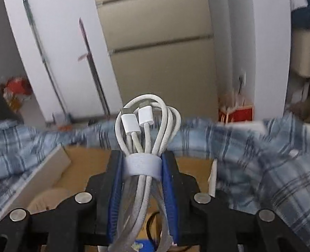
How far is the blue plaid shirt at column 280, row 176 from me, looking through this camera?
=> approximately 8.4 inches
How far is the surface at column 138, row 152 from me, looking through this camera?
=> approximately 4.8 inches
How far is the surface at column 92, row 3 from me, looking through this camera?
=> approximately 50.3 inches
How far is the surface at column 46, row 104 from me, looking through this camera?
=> approximately 70.0 inches
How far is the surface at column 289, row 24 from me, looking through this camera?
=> approximately 36.7 inches
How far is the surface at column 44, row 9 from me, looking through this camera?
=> approximately 50.8 inches
